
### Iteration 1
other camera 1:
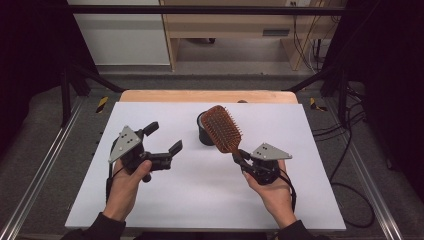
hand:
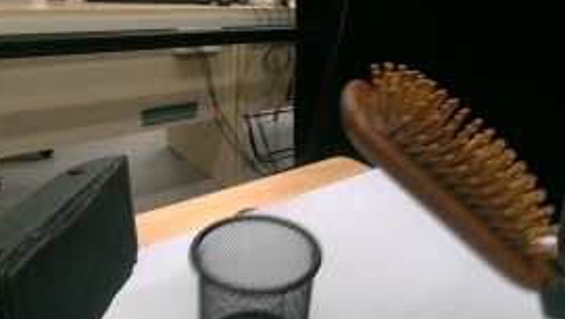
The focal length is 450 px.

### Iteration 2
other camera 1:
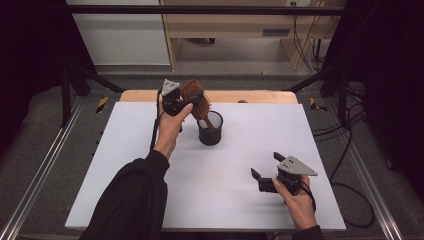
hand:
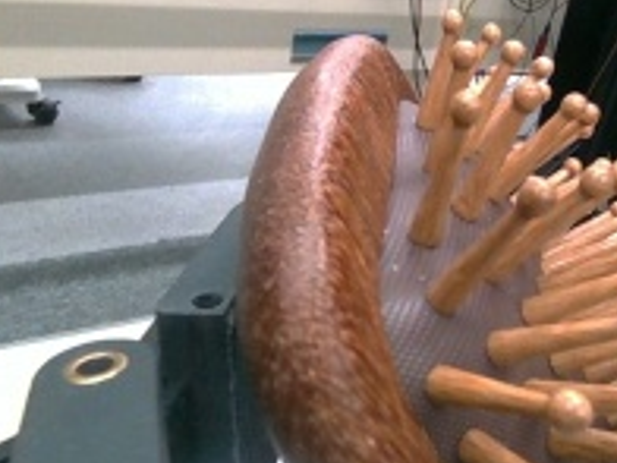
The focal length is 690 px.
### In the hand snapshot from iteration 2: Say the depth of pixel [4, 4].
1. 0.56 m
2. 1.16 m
2.

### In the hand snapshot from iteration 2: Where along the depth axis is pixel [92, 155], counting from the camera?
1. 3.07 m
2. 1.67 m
2.

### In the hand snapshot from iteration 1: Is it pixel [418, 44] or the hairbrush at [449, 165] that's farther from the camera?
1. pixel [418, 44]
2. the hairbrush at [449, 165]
1.

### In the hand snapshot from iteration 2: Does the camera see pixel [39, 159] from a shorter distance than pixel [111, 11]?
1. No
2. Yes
1.

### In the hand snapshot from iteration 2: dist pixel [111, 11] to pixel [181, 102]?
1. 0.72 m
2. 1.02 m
1.

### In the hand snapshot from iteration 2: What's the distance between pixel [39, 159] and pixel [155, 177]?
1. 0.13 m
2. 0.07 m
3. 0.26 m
3.

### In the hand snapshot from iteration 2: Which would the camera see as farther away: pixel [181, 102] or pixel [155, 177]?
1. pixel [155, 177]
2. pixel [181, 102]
2.

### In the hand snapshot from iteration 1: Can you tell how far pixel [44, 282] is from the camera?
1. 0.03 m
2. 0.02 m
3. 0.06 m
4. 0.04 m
3.

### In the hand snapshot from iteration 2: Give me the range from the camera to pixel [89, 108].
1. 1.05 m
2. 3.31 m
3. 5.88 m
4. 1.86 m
4.

